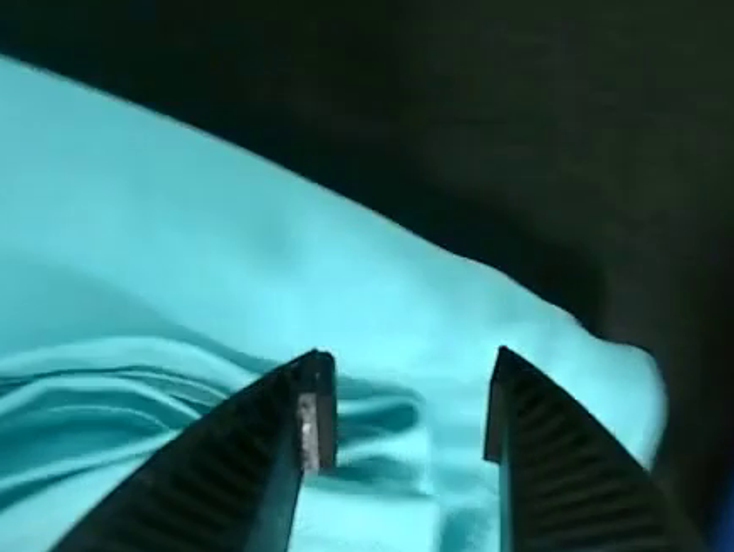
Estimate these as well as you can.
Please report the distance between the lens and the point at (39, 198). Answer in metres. 0.158
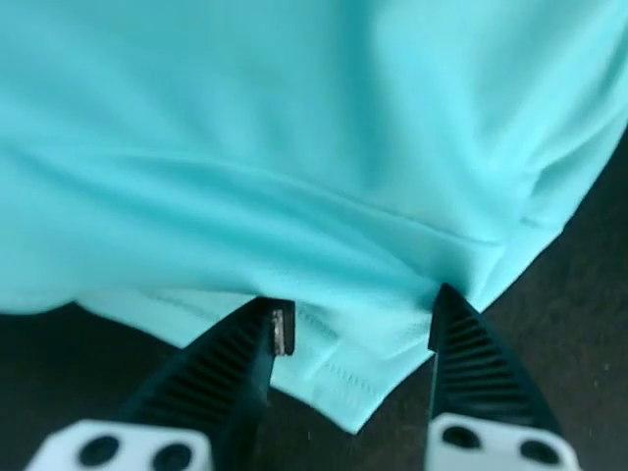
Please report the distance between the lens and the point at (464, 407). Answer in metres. 0.083
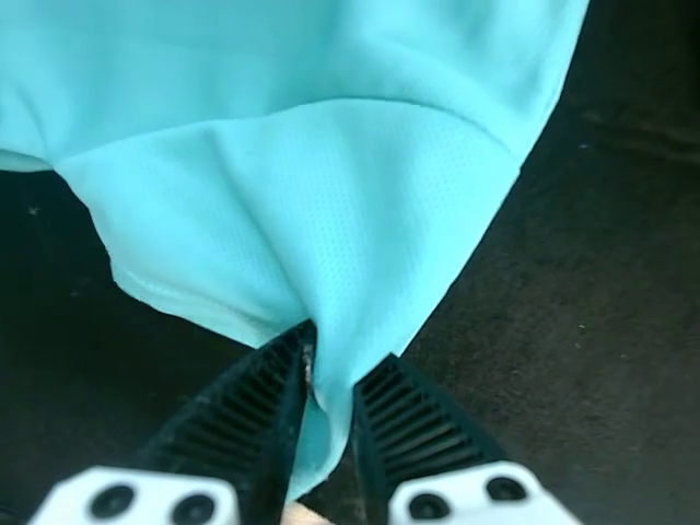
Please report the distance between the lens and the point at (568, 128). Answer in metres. 0.176
